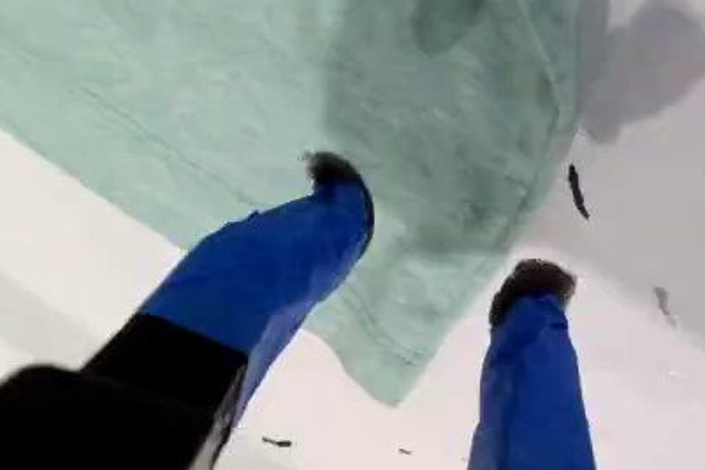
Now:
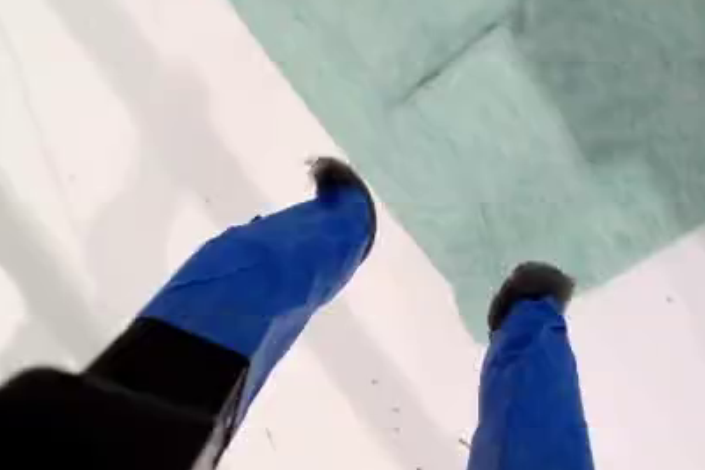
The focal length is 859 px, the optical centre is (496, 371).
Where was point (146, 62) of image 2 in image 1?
out of view
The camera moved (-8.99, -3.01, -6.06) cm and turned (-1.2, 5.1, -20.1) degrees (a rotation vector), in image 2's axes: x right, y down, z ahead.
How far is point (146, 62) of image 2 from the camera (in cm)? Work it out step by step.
Match in image 1: out of view, so can't triangulate
Depth ≈ 34.8 cm
